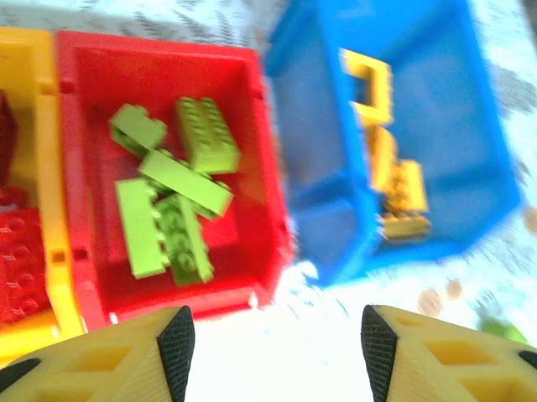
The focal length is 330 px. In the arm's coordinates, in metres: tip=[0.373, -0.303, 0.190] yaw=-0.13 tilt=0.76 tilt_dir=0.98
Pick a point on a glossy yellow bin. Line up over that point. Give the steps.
Glossy yellow bin: at (30, 71)
Spot straight below the gripper: (197, 294)
Offset right in the image ≈ -0.104 m
Offset up in the image ≈ 0.129 m
Image right, in the arm's axes = (cos(yaw), sin(yaw)) = (cos(-0.13), sin(-0.13)) = (0.992, -0.130)
Image up, in the arm's axes = (-sin(yaw), cos(yaw)) = (0.130, 0.992)
Move = offset right × image right + offset up × image up = -0.104 × (0.992, -0.130) + 0.129 × (0.130, 0.992) = (-0.086, 0.141) m
Target = tip + move = (0.373, -0.303) + (-0.086, 0.141) = (0.287, -0.162) m
Length of the move = √((-0.086)² + 0.141²) = 0.165 m
Already lined up (within 0.02 m)? 0.165 ≥ 0.02, so no
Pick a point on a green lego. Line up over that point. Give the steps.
Green lego: at (210, 144)
Spot straight below the gripper: (197, 294)
Offset right in the image ≈ 0.003 m
Offset up in the image ≈ 0.100 m
Image right, in the arm's axes = (cos(yaw), sin(yaw)) = (cos(-0.13), sin(-0.13)) = (0.992, -0.130)
Image up, in the arm's axes = (-sin(yaw), cos(yaw)) = (0.130, 0.992)
Move = offset right × image right + offset up × image up = 0.003 × (0.992, -0.130) + 0.100 × (0.130, 0.992) = (0.016, 0.099) m
Target = tip + move = (0.373, -0.303) + (0.016, 0.099) = (0.389, -0.204) m
Length of the move = √(0.016² + 0.099²) = 0.100 m
Already lined up (within 0.02 m)? 0.100 ≥ 0.02, so no
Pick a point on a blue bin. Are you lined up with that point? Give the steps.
Blue bin: at (446, 127)
Spot straight below the gripper: (197, 294)
Offset right in the image ≈ 0.205 m
Offset up in the image ≈ 0.136 m
Image right, in the arm's axes = (cos(yaw), sin(yaw)) = (cos(-0.13), sin(-0.13)) = (0.992, -0.130)
Image up, in the arm's axes = (-sin(yaw), cos(yaw)) = (0.130, 0.992)
Move = offset right × image right + offset up × image up = 0.205 × (0.992, -0.130) + 0.136 × (0.130, 0.992) = (0.221, 0.108) m
Target = tip + move = (0.373, -0.303) + (0.221, 0.108) = (0.594, -0.195) m
Length of the move = √(0.221² + 0.108²) = 0.246 m
Lined up (within 0.02 m)? 0.246 ≥ 0.02, so no
